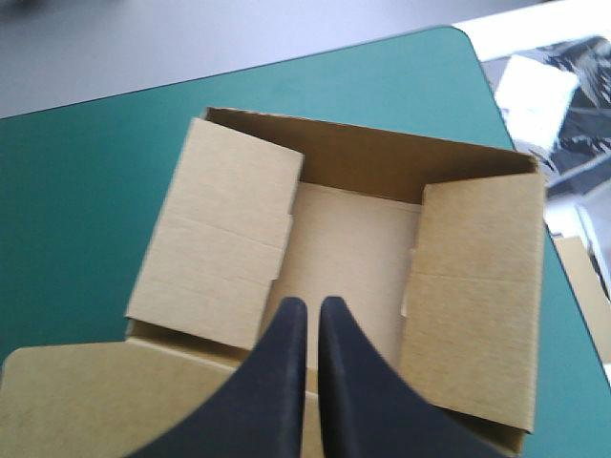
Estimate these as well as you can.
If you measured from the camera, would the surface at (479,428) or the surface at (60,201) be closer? The surface at (479,428)
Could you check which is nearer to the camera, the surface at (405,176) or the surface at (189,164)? The surface at (189,164)
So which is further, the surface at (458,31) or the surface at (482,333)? The surface at (458,31)
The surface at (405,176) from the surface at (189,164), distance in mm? 196 mm
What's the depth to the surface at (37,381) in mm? 330 mm
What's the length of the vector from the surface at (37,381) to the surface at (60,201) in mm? 259 mm
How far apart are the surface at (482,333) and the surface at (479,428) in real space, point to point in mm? 64 mm
